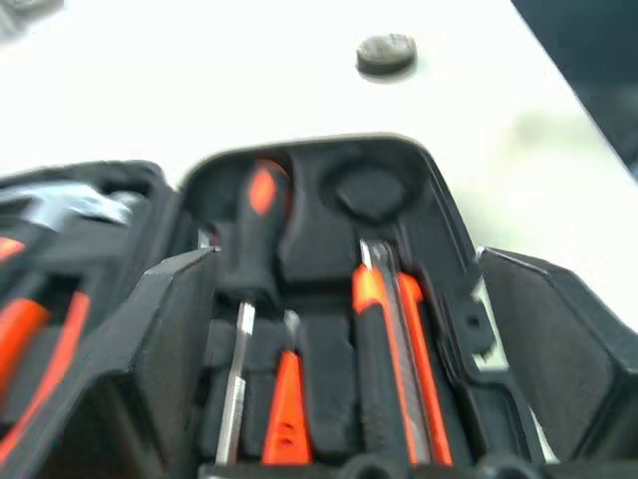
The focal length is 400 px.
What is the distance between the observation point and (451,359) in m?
0.143

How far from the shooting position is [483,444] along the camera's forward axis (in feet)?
0.404

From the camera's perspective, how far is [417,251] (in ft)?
0.578

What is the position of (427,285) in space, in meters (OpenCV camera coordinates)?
(0.047, 0.018, 0.164)

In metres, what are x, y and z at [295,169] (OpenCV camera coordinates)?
(-0.011, -0.042, 0.225)

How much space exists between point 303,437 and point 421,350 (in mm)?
52

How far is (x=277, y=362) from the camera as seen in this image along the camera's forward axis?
15.3 centimetres

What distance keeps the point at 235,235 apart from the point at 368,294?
77 millimetres

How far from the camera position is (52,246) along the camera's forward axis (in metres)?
0.206

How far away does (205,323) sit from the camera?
0.292ft

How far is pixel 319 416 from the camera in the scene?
0.138 m

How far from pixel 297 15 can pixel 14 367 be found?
43.3 cm

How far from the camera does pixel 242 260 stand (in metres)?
0.183

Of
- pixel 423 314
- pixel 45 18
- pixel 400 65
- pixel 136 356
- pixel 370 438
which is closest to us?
pixel 136 356

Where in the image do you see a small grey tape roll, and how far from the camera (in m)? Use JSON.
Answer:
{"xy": [386, 52], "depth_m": 0.329}

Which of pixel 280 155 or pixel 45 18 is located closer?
pixel 280 155

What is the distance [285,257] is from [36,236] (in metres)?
0.141

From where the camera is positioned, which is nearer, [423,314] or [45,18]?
[423,314]
